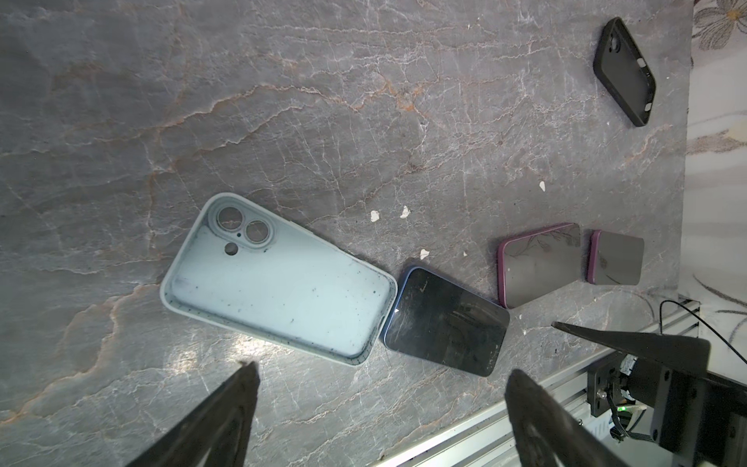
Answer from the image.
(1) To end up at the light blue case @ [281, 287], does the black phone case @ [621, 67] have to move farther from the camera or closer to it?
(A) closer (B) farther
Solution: A
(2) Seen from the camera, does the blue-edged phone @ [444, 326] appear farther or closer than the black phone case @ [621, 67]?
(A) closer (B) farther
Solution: A
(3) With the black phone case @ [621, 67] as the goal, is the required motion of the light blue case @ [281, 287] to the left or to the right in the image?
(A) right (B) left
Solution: A
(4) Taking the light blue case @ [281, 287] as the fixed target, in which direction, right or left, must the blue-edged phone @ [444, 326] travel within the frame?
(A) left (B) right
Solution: A
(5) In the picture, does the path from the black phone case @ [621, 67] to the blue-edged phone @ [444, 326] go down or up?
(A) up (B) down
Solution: B
